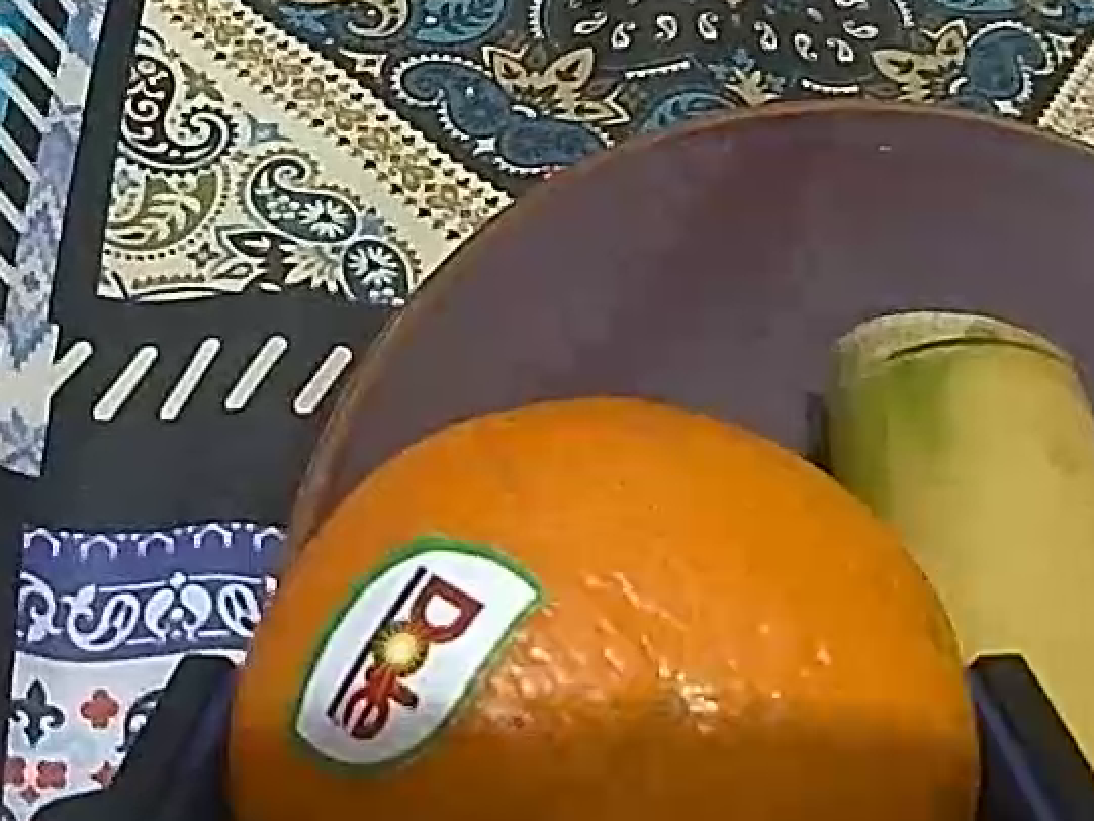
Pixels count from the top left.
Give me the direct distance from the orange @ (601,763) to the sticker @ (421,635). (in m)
Somewhere around 0.016 m.
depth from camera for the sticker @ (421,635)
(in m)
The sticker @ (421,635) sits about 0.088 m away.
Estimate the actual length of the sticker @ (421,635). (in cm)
around 1.9 cm
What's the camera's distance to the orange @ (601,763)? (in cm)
Approximately 8.4 cm.
